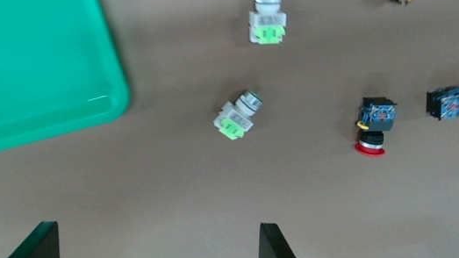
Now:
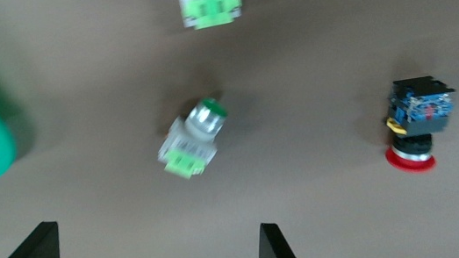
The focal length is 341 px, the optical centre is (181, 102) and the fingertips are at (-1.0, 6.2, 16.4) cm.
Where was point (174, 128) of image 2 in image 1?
[227, 106]
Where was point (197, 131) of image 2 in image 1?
[245, 107]
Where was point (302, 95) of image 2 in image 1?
[307, 98]
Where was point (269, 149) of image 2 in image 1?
[282, 132]
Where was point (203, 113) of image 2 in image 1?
[250, 97]
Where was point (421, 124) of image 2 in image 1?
[377, 123]
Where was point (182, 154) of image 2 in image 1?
[232, 122]
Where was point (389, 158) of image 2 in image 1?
[356, 147]
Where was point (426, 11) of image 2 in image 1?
[383, 56]
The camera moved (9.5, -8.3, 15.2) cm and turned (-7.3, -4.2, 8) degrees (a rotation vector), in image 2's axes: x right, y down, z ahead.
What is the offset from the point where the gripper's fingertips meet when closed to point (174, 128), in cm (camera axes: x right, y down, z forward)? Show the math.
Same point in image 1: (227, 106)
Lens distortion: small
Corrected for the turn = (227, 106) rotated by (7.3, 4.2, -8) degrees = (250, 54)
Shift in x = 250 - 174 = 76 px
Pixels from centre = 250 - 181 = 69 px
Depth = (focal length * move right - pixels from centre * move ahead) / shift = (341 * 9.5 - 69 * 15.2) / 76 = (3239.5 - 1048.8) / 76 = 2190.7 / 76 = 28.8 cm
Right of the camera = (x - centre x) * depth / focal length = (174 - 181) * 28.8 / 341 = -0.6 cm
Down from the camera = (y - centre y) * depth / focal length = (128 - 102) * 28.8 / 341 = 2.2 cm
Offset = (right, down, depth) - fingertips = (-0.6, 2.2, 28.8) - (-1.0, 6.2, 16.4) = (0.4, -4.0, 12.4) cm
Between the fingers? no
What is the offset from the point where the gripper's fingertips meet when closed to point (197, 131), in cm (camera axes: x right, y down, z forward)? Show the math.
Same point in image 1: (245, 107)
Lens distortion: small
Corrected for the turn = (245, 107) rotated by (7.3, 4.2, -8) degrees = (269, 52)
Shift in y = 52 - 131 = -79 px
Pixels from centre = 52 - 102 = -50 px
Depth = (focal length * move down - pixels from centre * move ahead) / shift = (341 * (-8.3) - (-50) * 15.2) / (-79) = (-2830.3 - (-760)) / (-79) = -2070.3 / (-79) = 26.2 cm
Right of the camera = (x - centre x) * depth / focal length = (197 - 181) * 26.2 / 341 = 1.2 cm
Down from the camera = (y - centre y) * depth / focal length = (131 - 102) * 26.2 / 341 = 2.2 cm
Offset = (right, down, depth) - fingertips = (1.2, 2.2, 26.2) - (-1.0, 6.2, 16.4) = (2.2, -4.0, 9.8) cm
Between the fingers? no
